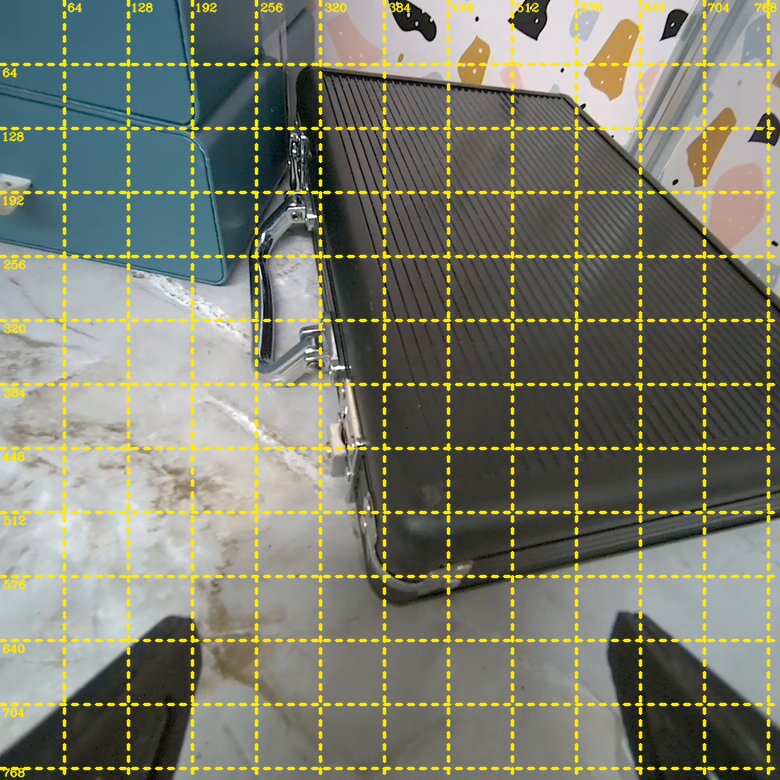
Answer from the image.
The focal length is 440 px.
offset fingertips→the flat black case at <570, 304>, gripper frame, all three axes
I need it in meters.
0.063 right, 0.038 up, 0.106 forward
